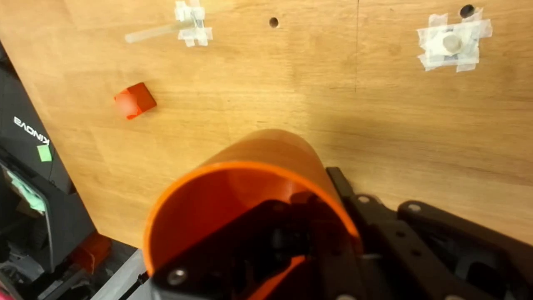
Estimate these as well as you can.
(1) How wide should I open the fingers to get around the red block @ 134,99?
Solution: Roughly 5 cm.
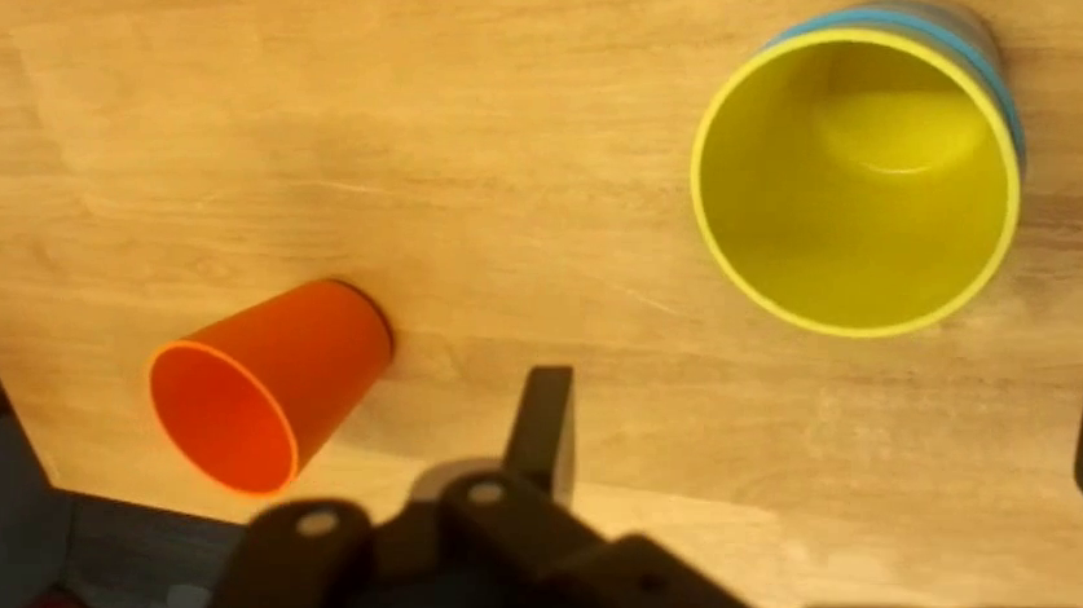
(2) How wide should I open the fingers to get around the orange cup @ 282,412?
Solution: Roughly 7 cm.
